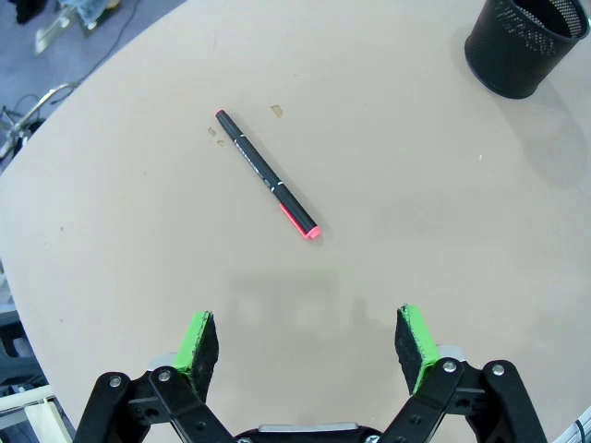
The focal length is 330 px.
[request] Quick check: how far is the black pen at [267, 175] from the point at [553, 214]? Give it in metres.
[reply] Approximately 0.241 m
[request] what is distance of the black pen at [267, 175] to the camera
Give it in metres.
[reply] Approximately 0.251 m
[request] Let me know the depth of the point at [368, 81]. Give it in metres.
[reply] Approximately 0.257 m
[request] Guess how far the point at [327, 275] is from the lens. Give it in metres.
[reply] Approximately 0.244 m
